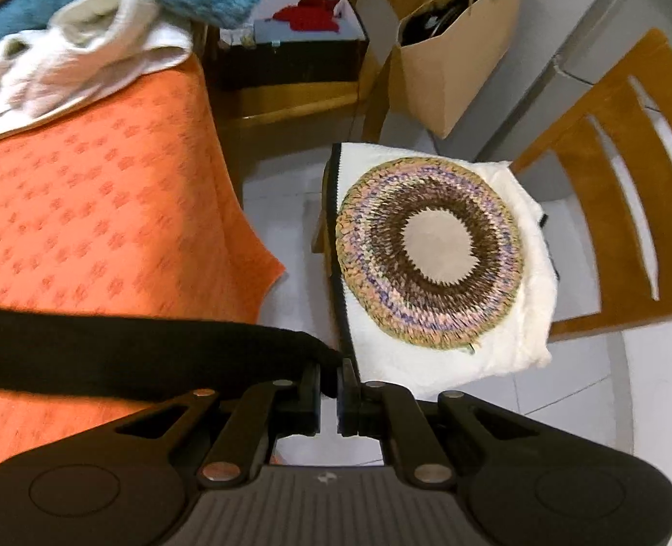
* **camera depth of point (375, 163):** 628 mm
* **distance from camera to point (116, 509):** 39 mm
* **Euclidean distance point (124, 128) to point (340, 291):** 406 mm
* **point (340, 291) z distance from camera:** 565 mm
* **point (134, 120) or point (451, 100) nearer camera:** point (134, 120)
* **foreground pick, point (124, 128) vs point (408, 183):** point (124, 128)
